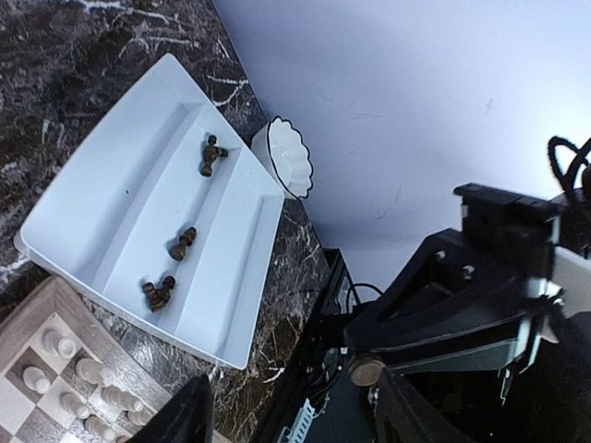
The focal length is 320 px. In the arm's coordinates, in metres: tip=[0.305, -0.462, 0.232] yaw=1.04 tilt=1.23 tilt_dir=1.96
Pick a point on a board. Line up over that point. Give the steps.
Board: pixel (35, 317)
Where the gripper would land: (294, 390)
Gap right in the image: about -0.033 m
Gap up in the image: about 0.021 m
Image right, in the arm's axes = (cos(yaw), sin(yaw)) = (cos(1.04), sin(1.04)) = (0.506, 0.862)
Image up, in the arm's axes = (-sin(yaw), cos(yaw)) = (-0.862, 0.506)
Move = gap right * image right + gap up * image up = -0.033 * (0.506, 0.862) + 0.021 * (-0.862, 0.506) = (-0.035, -0.018) m
Goal = tip + move = (0.305, -0.462) + (-0.035, -0.018) = (0.270, -0.480) m
Length of the move = sqrt((-0.035)^2 + (-0.018)^2) = 0.039 m
Lined up to begin with (within 0.02 m)? 0.039 >= 0.02, so no
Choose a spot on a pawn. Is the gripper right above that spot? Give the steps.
Pawn: pixel (90, 371)
Where the gripper would land: (294, 390)
Gap right in the image: about 0.009 m, after correcting for the viewing angle (in raw pixels, the point is left of the landing spot)
Gap up in the image: about -0.010 m, after correcting for the viewing angle (in raw pixels, the point is above the landing spot)
Image right, in the arm's axes = (cos(yaw), sin(yaw)) = (cos(1.04), sin(1.04)) = (0.506, 0.862)
Image up, in the arm's axes = (-sin(yaw), cos(yaw)) = (-0.862, 0.506)
Move = gap right * image right + gap up * image up = 0.009 * (0.506, 0.862) + (-0.010) * (-0.862, 0.506) = (0.013, 0.003) m
Goal = tip + move = (0.305, -0.462) + (0.013, 0.003) = (0.318, -0.459) m
Length of the move = sqrt(0.013^2 + 0.003^2) = 0.013 m
Lined up (within 0.02 m)? 0.013 < 0.02, so yes
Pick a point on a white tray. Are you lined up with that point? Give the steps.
White tray: pixel (103, 226)
Where the gripper would land: (294, 390)
Gap right in the image: about 0.018 m, after correcting for the viewing angle (in raw pixels, the point is left of the landing spot)
Gap up in the image: about 0.115 m
Image right, in the arm's axes = (cos(yaw), sin(yaw)) = (cos(1.04), sin(1.04)) = (0.506, 0.862)
Image up, in the arm's axes = (-sin(yaw), cos(yaw)) = (-0.862, 0.506)
Move = gap right * image right + gap up * image up = 0.018 * (0.506, 0.862) + 0.115 * (-0.862, 0.506) = (-0.090, 0.074) m
Goal = tip + move = (0.305, -0.462) + (-0.090, 0.074) = (0.215, -0.388) m
Length of the move = sqrt((-0.090)^2 + 0.074^2) = 0.117 m
Lined up (within 0.02 m)? 0.117 >= 0.02, so no
